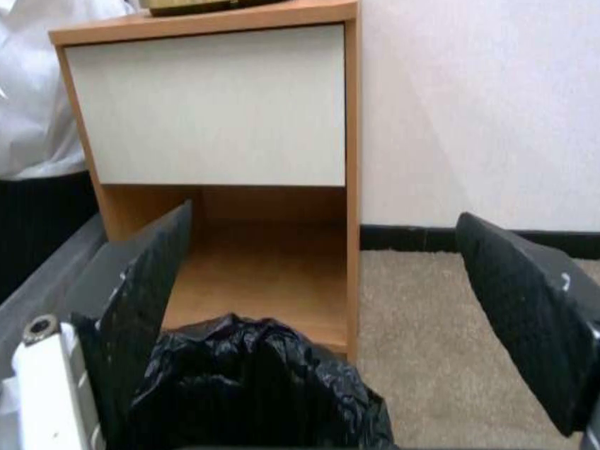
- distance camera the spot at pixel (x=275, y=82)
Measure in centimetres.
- Somewhere near 41.1 cm.
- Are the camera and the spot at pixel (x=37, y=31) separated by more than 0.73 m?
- No.
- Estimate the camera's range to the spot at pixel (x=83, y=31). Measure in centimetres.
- Maybe 42.1 cm.
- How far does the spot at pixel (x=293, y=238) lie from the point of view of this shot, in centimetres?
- Maybe 78.7 cm.
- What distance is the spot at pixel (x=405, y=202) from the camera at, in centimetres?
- About 80.7 cm.
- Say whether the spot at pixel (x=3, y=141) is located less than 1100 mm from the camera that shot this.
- Yes.
